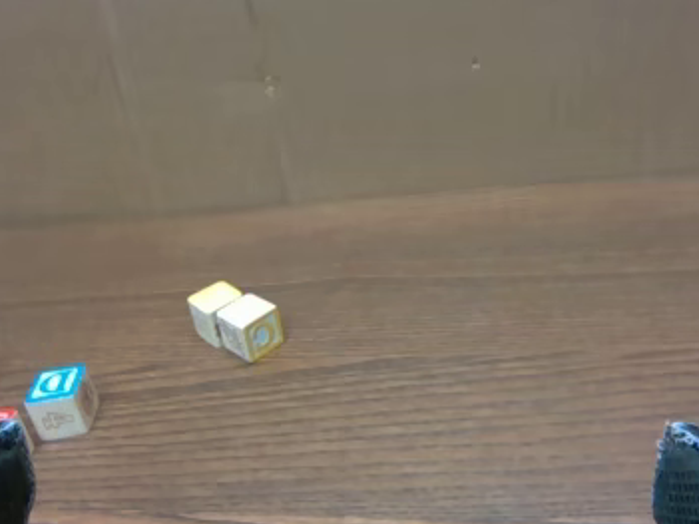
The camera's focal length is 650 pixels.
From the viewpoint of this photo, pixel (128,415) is 0.406 metres away.
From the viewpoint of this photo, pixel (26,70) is 0.628 metres away.
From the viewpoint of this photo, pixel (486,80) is 0.576 metres away.
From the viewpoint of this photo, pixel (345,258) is 0.543 metres away.
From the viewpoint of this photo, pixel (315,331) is 0.455 metres away.
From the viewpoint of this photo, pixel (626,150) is 0.590 metres away.
